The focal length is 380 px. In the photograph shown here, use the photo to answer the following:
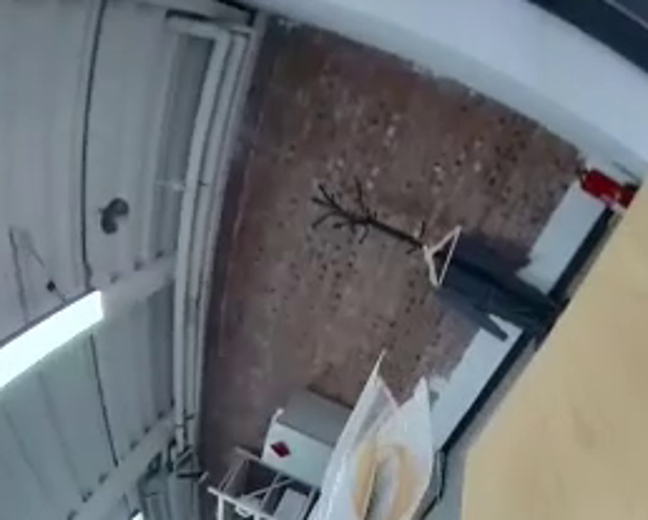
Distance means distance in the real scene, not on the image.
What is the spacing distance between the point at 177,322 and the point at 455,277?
2.239m

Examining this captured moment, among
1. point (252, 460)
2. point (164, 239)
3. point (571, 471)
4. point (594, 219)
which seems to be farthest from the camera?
point (252, 460)

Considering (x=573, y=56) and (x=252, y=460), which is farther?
(x=252, y=460)

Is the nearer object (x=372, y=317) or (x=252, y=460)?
(x=372, y=317)

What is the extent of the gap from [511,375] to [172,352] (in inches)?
131.05

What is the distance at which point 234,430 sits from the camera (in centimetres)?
397.4

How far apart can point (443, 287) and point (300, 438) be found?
166.3cm

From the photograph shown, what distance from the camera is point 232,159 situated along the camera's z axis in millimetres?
3011

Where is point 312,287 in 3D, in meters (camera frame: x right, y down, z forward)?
(-0.092, 0.213, 3.068)

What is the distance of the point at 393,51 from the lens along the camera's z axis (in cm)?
228.4

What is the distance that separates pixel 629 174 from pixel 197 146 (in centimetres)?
253.2

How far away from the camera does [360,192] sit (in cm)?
265.3

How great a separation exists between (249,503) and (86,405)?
189.7 centimetres

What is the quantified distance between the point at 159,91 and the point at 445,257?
2135 millimetres

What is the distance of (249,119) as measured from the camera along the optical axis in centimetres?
286.3

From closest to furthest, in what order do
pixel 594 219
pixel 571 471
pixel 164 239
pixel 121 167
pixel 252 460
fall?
pixel 571 471
pixel 594 219
pixel 121 167
pixel 164 239
pixel 252 460

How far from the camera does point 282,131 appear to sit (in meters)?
2.797

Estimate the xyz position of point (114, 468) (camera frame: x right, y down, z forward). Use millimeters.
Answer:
(-2208, 1893, 3343)

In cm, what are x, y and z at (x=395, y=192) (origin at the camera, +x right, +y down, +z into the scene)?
(46.4, -46.5, 259.5)

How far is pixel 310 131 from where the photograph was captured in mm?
2716

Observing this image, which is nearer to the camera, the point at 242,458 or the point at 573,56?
the point at 573,56

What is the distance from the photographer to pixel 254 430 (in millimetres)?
3857

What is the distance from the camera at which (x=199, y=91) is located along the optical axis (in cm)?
291.8
